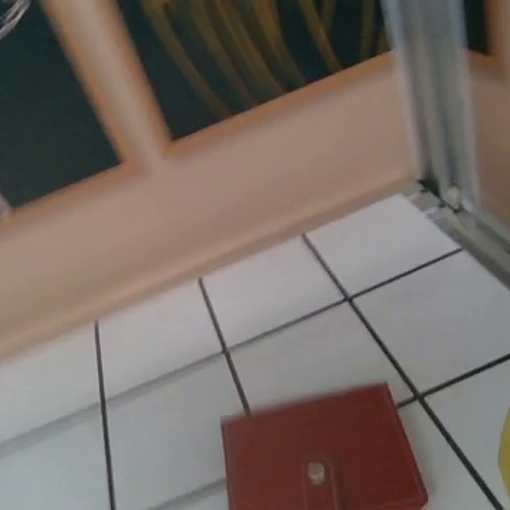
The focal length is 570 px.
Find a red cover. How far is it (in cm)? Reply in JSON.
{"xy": [321, 464], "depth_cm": 31.2}
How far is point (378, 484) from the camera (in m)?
0.293
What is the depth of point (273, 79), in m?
0.475
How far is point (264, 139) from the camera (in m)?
0.499
